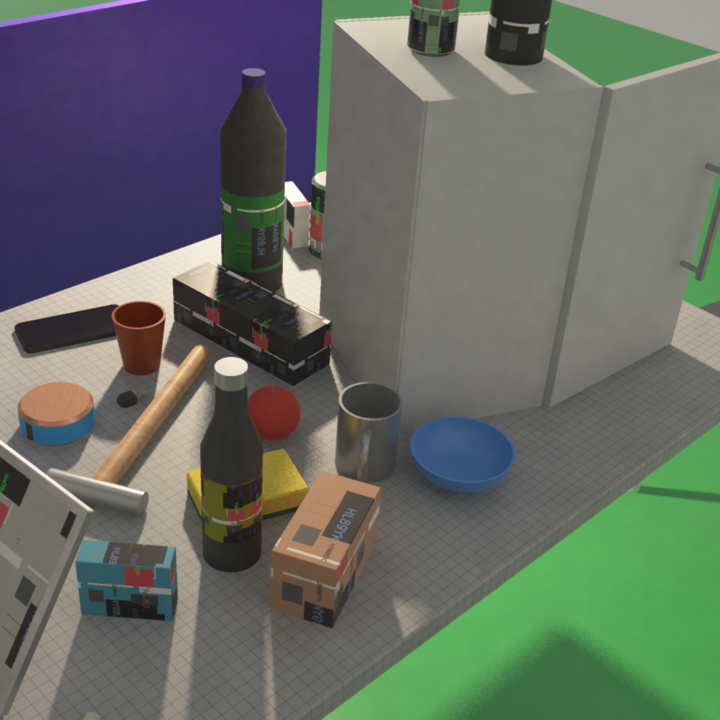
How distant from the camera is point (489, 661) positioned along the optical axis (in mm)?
2085

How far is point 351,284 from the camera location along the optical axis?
4.386ft

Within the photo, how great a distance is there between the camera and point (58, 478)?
115.0cm

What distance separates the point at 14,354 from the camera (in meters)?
1.377

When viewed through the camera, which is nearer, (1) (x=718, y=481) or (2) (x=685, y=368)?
(2) (x=685, y=368)

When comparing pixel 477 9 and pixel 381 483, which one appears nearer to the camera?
pixel 381 483

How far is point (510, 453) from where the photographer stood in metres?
1.226

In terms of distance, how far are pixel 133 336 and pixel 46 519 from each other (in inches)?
16.90

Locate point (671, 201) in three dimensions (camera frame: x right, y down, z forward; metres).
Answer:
(0.377, -0.192, 1.309)

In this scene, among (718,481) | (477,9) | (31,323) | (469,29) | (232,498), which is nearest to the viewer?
(232,498)

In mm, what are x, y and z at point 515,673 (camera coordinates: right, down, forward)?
(296, 599, 2064)

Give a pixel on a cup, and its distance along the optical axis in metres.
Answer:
[137,340], 1.318 metres

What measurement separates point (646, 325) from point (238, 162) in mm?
575

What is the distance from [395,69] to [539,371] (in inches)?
16.26

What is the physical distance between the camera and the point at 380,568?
1.104m

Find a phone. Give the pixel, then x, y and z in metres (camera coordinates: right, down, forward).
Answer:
(66, 329), at (-0.385, -0.040, 1.417)

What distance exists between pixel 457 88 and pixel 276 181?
0.411m

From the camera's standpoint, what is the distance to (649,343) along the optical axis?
1451mm

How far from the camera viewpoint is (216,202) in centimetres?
198.2
